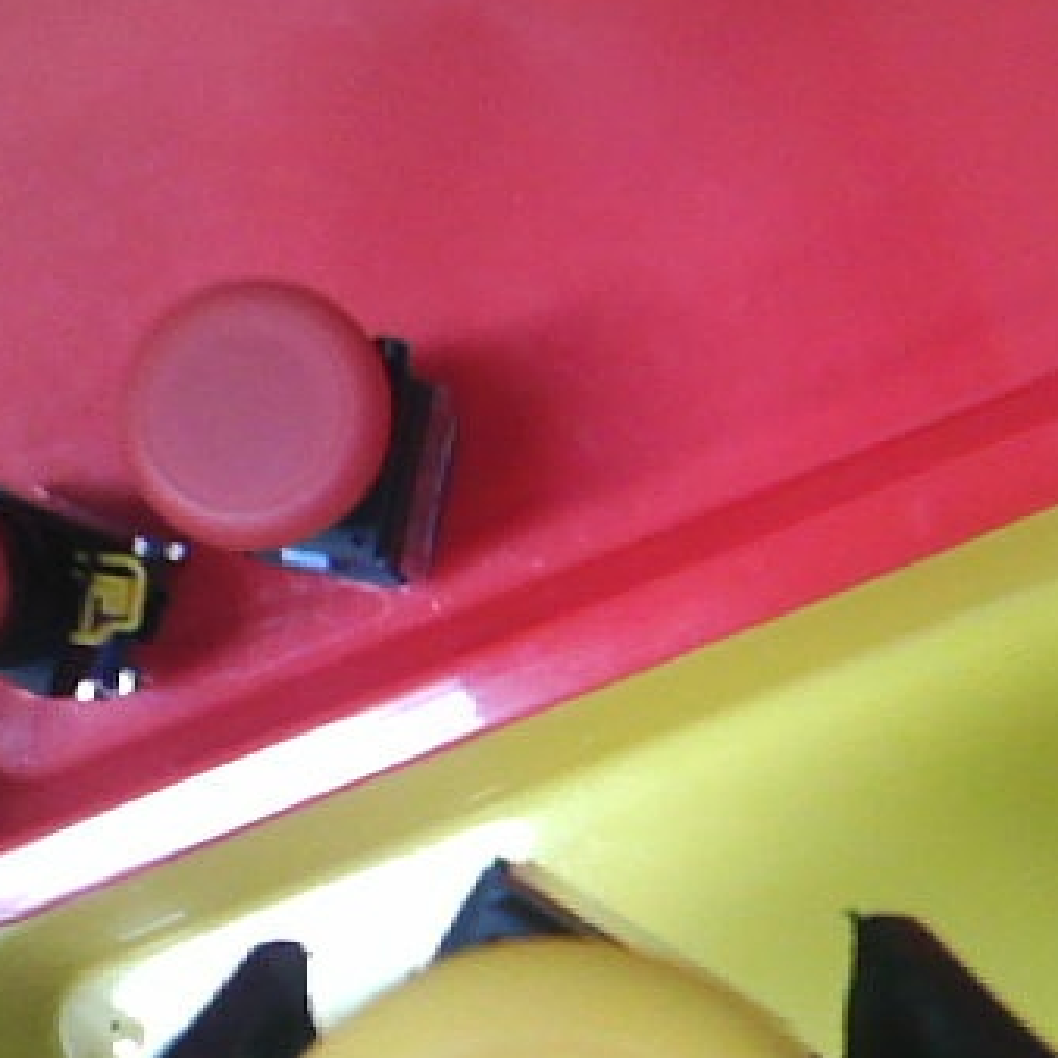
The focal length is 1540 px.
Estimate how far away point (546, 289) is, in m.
0.289
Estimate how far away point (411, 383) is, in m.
0.255
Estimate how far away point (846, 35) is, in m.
0.289
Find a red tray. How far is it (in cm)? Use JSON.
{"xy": [812, 245], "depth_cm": 28.6}
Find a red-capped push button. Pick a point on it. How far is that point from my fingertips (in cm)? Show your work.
Where the fingertips would meet: at (608, 1053), depth: about 11.7 cm
Red-capped push button: at (261, 386), depth: about 21.3 cm
Ahead = object depth - fingertip depth = 21.3 - 11.7 = 9.6 cm
Right of the fingertips: about -4.5 cm
Down from the fingertips: about -6.6 cm
Straight-line distance = sqrt(ahead^2 + right^2 + down^2) = sqrt(9.6^2 + (-4.5)^2 + (-6.6)^2) = 12.5 cm
